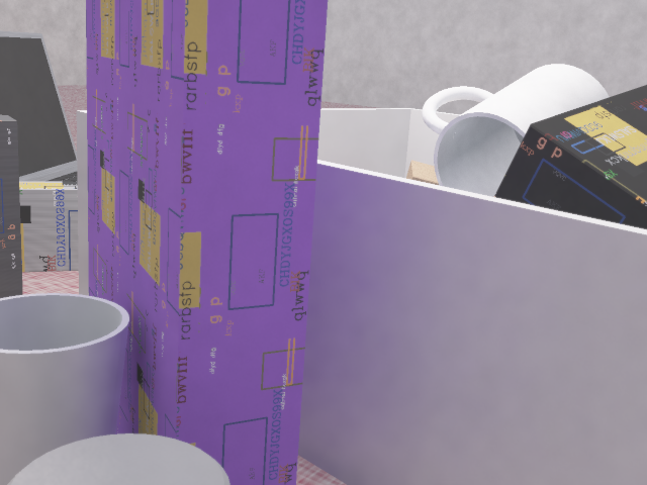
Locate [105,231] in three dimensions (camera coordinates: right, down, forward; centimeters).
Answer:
(-11.8, -0.6, 41.0)

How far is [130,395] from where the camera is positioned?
37.4cm

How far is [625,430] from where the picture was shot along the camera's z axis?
0.961 feet

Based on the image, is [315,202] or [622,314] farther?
[315,202]

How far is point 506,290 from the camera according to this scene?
0.32 m

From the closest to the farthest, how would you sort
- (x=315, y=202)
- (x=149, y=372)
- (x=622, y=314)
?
(x=622, y=314)
(x=149, y=372)
(x=315, y=202)

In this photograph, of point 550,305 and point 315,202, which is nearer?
point 550,305

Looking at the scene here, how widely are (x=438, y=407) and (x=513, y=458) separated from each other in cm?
4.2

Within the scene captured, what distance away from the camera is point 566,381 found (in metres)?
0.31

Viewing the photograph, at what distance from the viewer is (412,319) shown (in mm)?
363

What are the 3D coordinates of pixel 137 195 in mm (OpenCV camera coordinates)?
(-83, -21, 338)

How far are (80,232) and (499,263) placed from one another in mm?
381

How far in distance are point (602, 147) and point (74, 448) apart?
0.884 feet

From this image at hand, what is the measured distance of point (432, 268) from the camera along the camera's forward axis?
35.0 cm

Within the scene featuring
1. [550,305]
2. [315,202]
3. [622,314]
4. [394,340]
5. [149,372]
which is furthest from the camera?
[315,202]

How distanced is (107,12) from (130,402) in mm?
194

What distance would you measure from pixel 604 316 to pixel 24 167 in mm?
989

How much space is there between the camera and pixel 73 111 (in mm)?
2228

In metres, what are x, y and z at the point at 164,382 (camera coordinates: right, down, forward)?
(-0.066, 0.058, 0.314)

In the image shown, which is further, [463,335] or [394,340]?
[394,340]

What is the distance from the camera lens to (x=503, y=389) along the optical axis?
1.084 feet

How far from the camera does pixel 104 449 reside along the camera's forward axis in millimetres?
244
